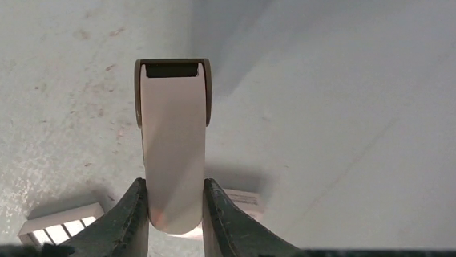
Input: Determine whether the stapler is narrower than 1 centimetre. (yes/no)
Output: no
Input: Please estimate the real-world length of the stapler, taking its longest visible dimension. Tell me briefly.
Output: That's around 6.8 centimetres.
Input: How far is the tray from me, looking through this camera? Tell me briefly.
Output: Roughly 21.6 centimetres.
